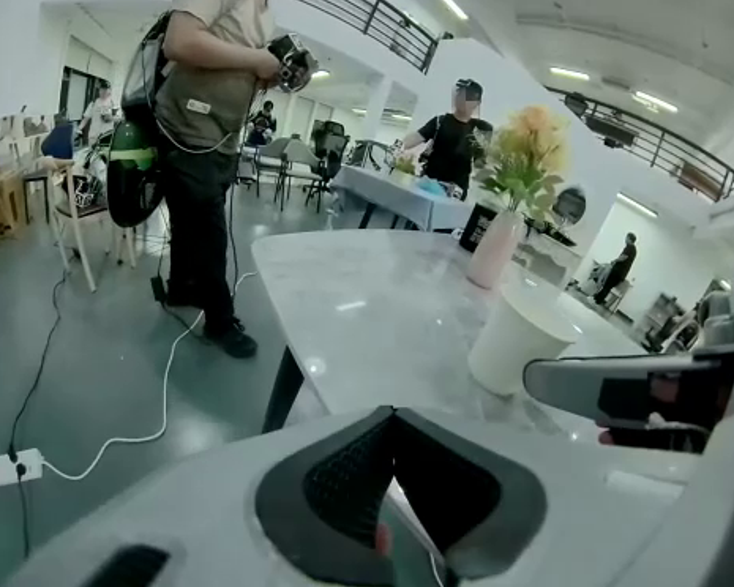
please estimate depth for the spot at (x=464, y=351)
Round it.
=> 21 cm
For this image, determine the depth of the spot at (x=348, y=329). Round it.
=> 20 cm
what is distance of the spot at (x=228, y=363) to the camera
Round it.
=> 98 cm
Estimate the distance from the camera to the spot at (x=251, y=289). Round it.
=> 144 cm
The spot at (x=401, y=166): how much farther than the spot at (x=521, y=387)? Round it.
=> 109 cm
